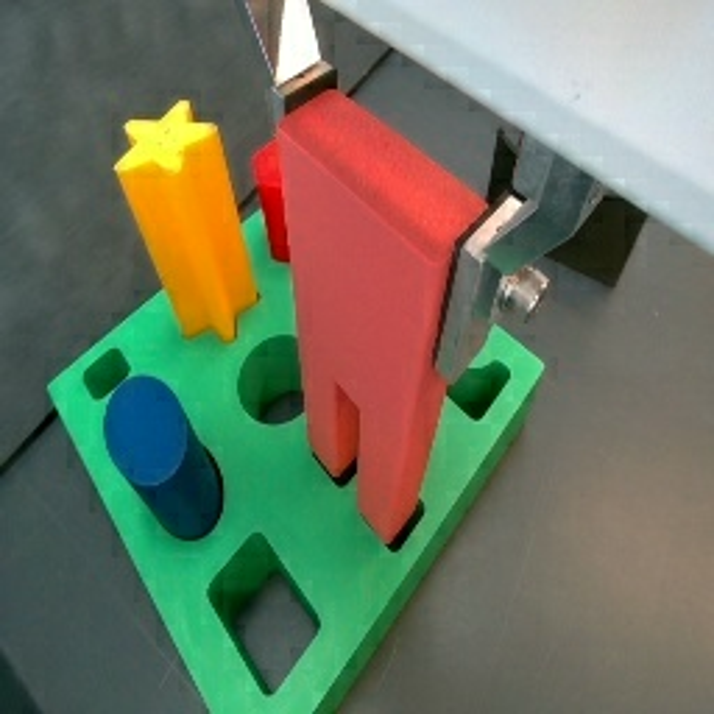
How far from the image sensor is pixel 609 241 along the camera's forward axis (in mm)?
344

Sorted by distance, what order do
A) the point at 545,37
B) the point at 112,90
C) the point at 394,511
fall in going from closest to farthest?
the point at 545,37
the point at 394,511
the point at 112,90

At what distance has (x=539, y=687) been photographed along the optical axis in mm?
234

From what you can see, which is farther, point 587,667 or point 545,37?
point 587,667

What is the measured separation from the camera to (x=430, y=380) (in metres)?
0.142

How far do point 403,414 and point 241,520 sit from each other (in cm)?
12.6

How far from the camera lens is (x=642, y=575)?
25.8cm

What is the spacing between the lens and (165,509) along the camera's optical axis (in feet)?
0.677

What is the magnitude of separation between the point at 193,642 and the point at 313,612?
0.192ft

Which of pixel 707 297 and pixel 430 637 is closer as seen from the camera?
pixel 430 637

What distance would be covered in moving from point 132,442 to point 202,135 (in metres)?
0.122

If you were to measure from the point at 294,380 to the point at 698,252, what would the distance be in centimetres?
35.7

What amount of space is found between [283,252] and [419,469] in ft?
0.585

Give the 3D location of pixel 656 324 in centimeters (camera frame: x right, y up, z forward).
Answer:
(24.4, 2.1, 34.2)

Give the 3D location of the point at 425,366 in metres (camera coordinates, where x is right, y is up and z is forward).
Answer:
(0.023, -0.002, 0.132)

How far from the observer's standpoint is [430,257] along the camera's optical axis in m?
0.107

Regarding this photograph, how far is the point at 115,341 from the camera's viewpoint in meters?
0.299

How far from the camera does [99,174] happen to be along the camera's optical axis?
0.359 meters

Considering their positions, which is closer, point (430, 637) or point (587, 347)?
point (430, 637)

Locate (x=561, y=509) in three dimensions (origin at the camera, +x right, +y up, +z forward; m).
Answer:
(0.137, -0.072, 0.279)

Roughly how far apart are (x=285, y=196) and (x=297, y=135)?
0.020 m

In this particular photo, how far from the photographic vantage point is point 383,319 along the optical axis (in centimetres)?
13.3

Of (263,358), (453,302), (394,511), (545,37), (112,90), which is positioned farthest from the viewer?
(112,90)
